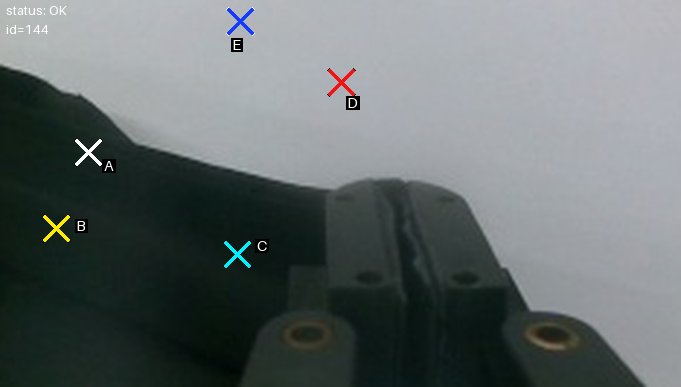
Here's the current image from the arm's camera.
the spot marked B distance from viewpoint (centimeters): 16.5
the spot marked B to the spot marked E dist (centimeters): 13.5
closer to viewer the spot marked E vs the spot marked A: spot marked A
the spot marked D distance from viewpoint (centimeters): 23.7
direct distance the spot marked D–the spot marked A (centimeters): 9.8
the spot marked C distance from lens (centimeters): 16.3
